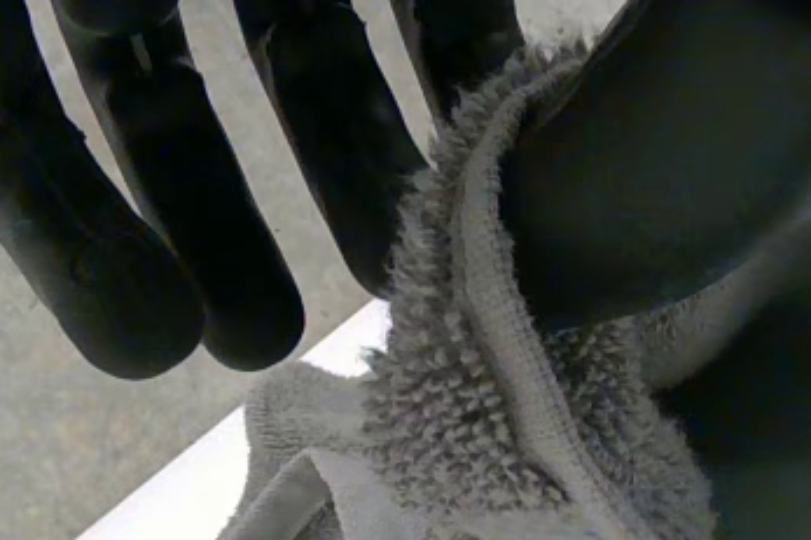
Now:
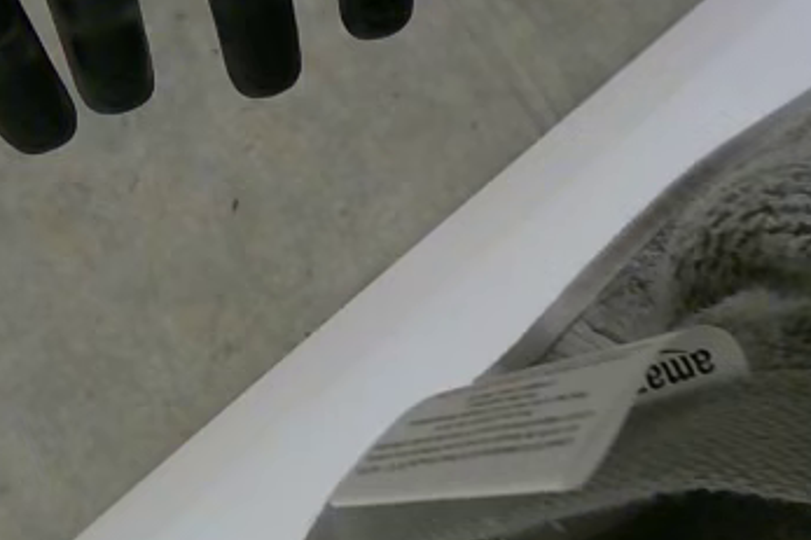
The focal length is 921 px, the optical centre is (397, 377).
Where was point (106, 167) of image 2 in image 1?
[9, 287]
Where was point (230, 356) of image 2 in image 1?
[117, 461]
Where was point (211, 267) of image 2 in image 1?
[103, 379]
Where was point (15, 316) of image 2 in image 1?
out of view
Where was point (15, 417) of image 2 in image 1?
out of view
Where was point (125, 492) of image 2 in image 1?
out of view
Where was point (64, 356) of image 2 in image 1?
out of view
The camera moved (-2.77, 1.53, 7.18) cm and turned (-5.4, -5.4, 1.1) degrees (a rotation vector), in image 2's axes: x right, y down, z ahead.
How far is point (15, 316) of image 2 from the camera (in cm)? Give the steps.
In image 1: out of view, so can't triangulate
Estimated depth: about 58.9 cm
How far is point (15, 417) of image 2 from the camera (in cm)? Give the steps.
In image 1: out of view, so can't triangulate
Estimated depth: about 60.1 cm
